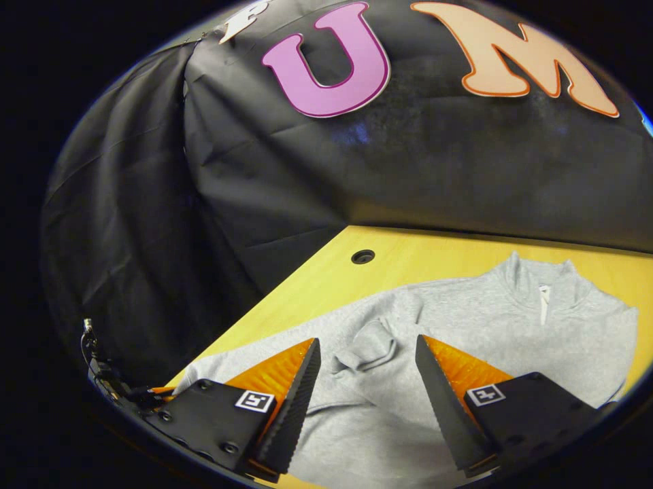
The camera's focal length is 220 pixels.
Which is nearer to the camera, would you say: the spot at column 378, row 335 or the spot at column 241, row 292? The spot at column 378, row 335.
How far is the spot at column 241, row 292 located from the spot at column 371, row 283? 53.4cm.
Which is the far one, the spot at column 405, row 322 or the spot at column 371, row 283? The spot at column 371, row 283.
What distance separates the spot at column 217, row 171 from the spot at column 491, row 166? 61.2cm.
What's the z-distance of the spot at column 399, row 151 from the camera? 35.1cm.
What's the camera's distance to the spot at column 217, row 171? 49.8cm.
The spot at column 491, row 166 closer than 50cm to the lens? Yes.
